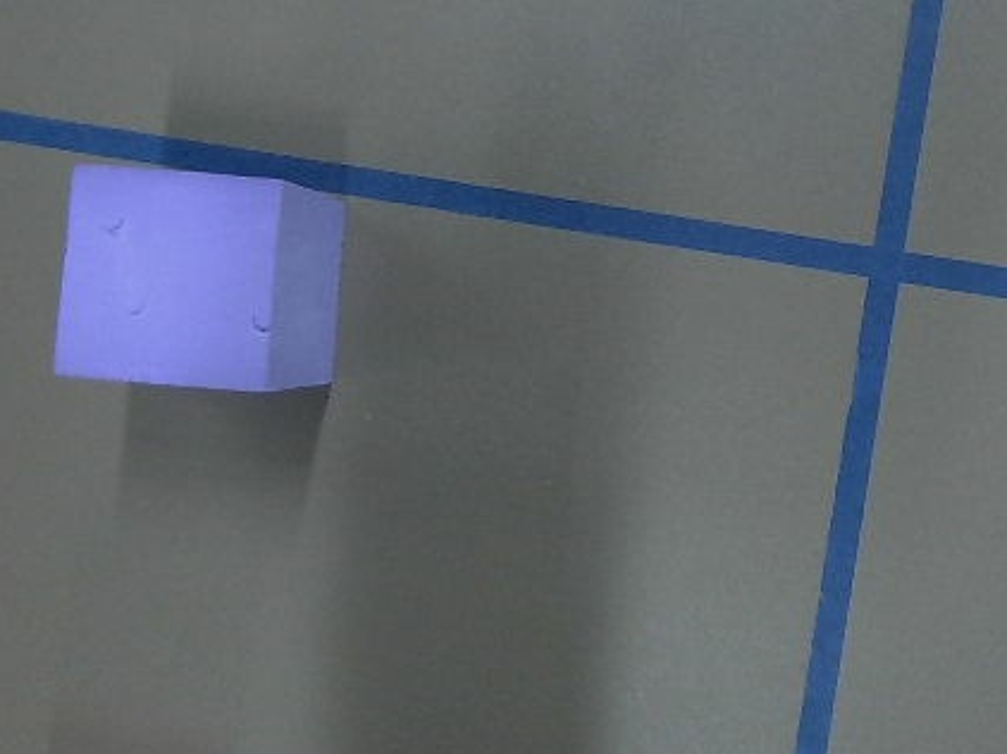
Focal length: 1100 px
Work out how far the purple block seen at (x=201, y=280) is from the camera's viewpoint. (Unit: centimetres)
About 31.1cm.
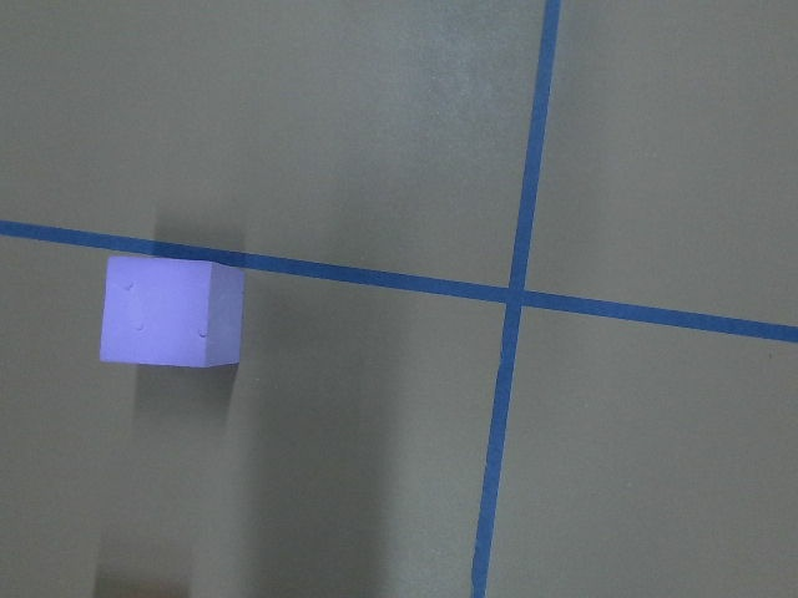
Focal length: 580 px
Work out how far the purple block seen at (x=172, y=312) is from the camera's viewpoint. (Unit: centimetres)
About 32.7cm.
